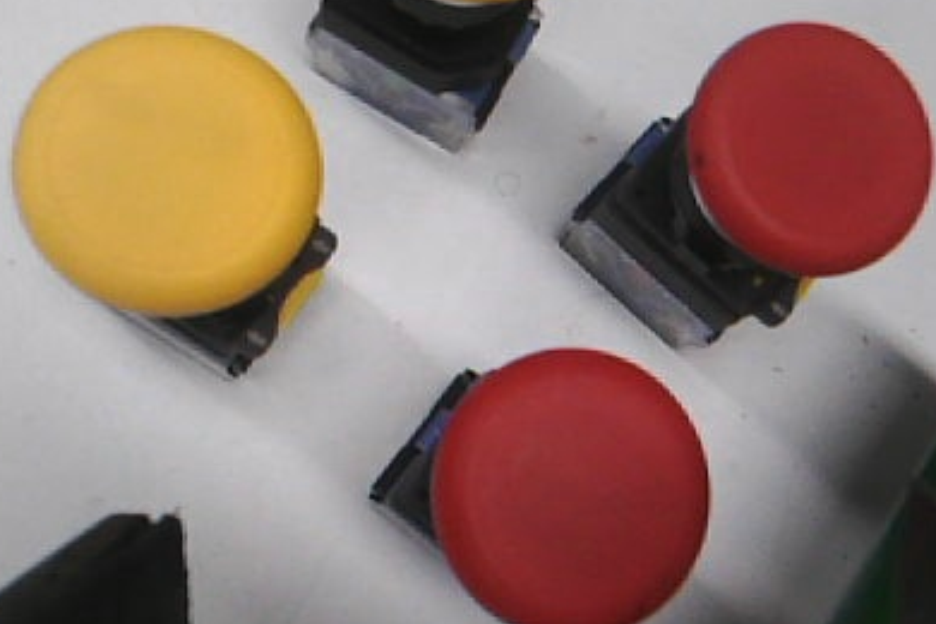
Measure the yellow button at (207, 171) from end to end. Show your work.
Real size ≈ 3.8 cm
Edge pixels: (15, 171), (320, 171)
Size in the image = 320 - 15 = 305 px
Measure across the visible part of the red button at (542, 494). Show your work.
Real size ≈ 3.7 cm
Edge pixels: (433, 494), (706, 494)
Size in the image = 706 - 433 = 273 px
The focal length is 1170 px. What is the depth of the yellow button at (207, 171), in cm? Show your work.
Depth = focal length * real size / size in the image = 1170 * 3.8 / 305 = 14.6 cm
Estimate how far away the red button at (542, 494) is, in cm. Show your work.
Depth = focal length * real size / size in the image = 1170 * 3.7 / 273 = 15.9 cm
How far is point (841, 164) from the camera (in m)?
0.17
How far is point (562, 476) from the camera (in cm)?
15.7
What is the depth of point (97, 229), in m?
0.15
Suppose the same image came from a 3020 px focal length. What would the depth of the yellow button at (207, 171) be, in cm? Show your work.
Depth = focal length * real size / size in the image = 3020 * 3.8 / 305 = 37.6 cm
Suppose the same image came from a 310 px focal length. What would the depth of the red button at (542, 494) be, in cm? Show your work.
Depth = focal length * real size / size in the image = 310 * 3.7 / 273 = 4.2 cm
